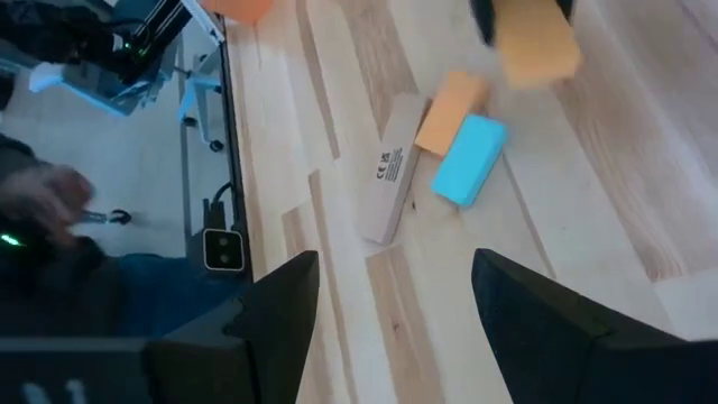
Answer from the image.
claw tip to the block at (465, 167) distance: 16 cm
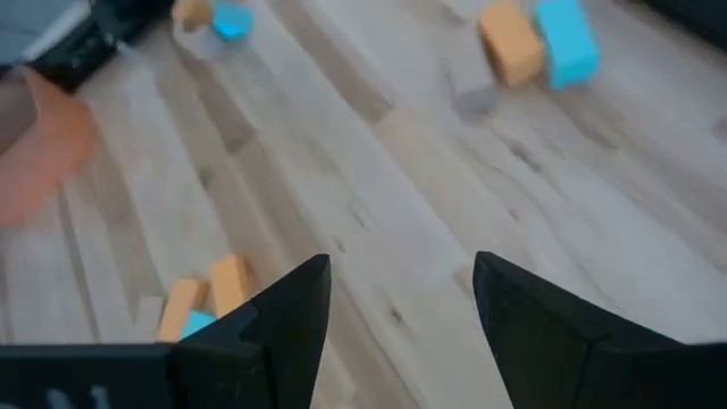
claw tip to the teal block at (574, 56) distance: 24 cm
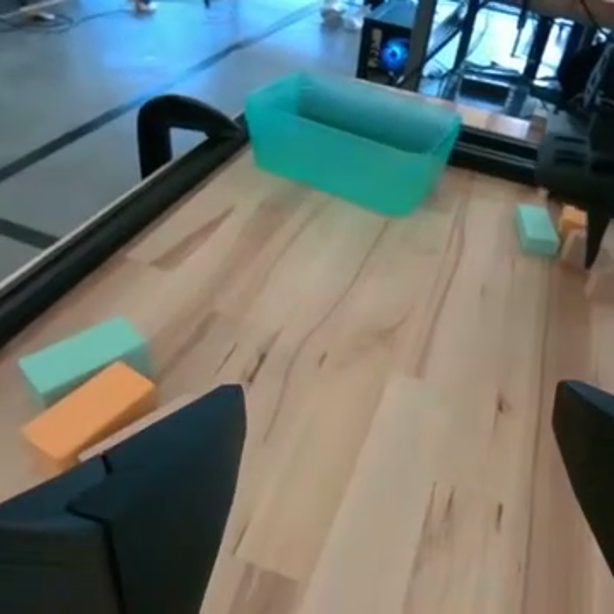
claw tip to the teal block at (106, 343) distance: 25 cm
